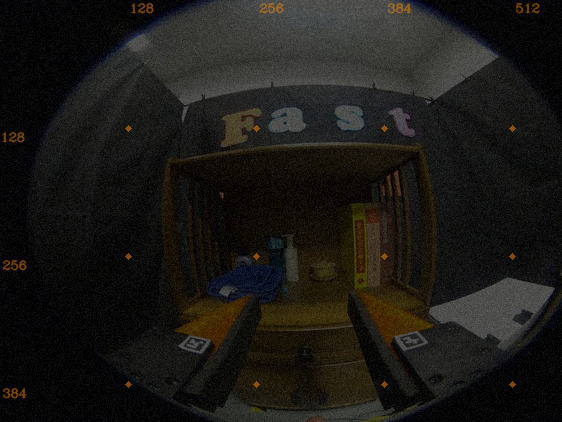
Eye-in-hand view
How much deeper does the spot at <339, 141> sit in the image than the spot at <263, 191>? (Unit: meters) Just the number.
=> 0.358
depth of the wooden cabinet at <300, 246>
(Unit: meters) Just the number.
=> 0.668
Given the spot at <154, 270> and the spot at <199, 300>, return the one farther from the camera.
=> spot at <154, 270>
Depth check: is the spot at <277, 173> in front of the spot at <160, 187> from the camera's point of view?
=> yes
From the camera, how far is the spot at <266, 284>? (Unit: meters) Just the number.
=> 0.456
